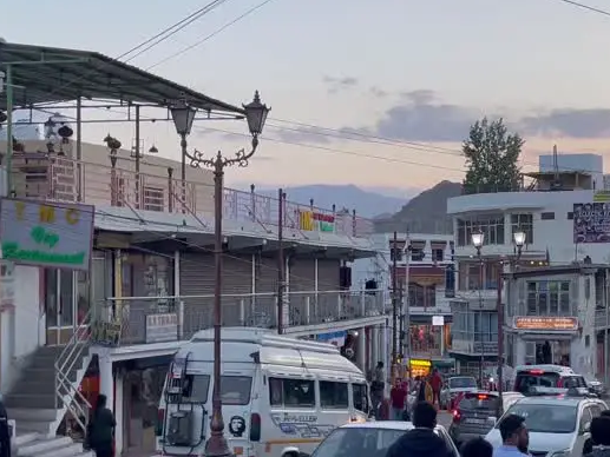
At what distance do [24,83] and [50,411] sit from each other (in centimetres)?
877

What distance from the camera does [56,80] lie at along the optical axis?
107 feet

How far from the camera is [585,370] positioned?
69819 mm

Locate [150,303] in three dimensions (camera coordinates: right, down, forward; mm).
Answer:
(-3982, 1962, 34953)

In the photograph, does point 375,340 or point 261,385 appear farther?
point 375,340

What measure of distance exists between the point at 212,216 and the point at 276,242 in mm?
5402

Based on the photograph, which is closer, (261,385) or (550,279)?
(261,385)

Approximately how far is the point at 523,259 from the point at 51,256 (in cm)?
5192

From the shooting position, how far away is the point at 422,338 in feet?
253

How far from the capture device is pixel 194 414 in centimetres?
2326

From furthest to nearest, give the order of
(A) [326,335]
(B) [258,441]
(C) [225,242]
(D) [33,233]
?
(A) [326,335], (C) [225,242], (D) [33,233], (B) [258,441]

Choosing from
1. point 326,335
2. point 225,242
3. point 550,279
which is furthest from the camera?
point 550,279

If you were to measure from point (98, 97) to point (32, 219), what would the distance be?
26.3 feet

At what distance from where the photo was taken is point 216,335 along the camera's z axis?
2288 cm

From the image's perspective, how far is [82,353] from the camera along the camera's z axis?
2988cm

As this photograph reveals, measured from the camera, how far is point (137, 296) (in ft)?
118

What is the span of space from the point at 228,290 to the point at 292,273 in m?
5.97

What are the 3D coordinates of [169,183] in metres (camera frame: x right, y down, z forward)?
(-3.71, -1.25, 37.20)

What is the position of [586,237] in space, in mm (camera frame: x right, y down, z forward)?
(16485, 500, 75556)

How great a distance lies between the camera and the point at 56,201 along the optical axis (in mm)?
30652

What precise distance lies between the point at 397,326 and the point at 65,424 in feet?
94.0

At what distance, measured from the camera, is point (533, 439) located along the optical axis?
2282 cm

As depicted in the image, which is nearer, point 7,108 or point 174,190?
point 7,108
